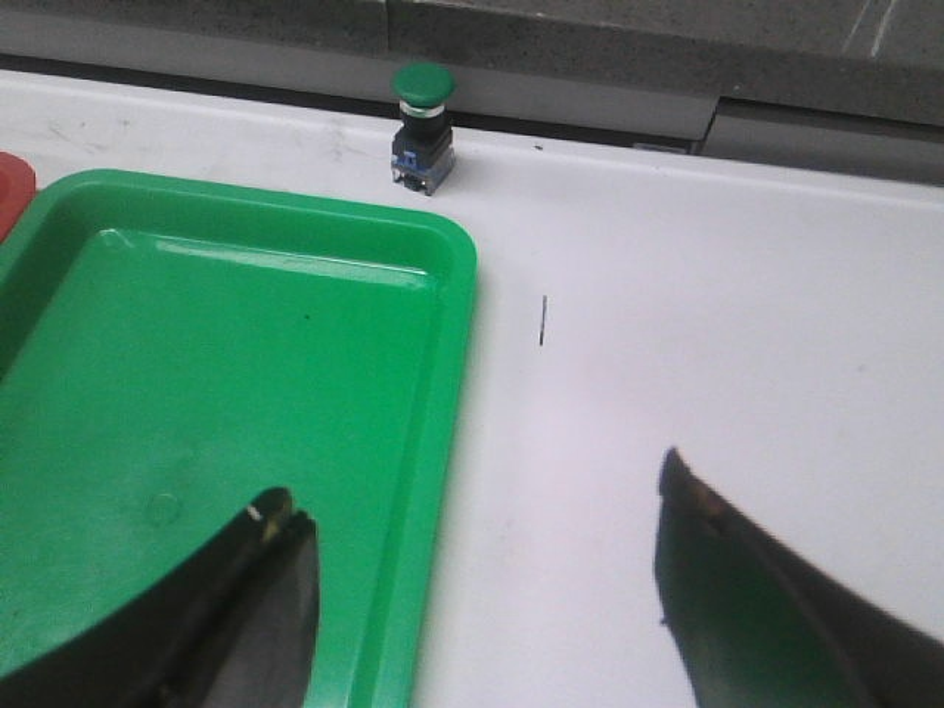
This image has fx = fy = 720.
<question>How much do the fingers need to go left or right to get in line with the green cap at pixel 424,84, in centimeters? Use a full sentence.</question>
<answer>Measured left/right from the fingertips, the green cap at pixel 424,84 sits 3.2 centimeters to the left.</answer>
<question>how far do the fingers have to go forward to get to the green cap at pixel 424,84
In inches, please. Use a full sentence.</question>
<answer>The gripper's remaining advance to be level with the green cap at pixel 424,84 is 14.5 inches.</answer>
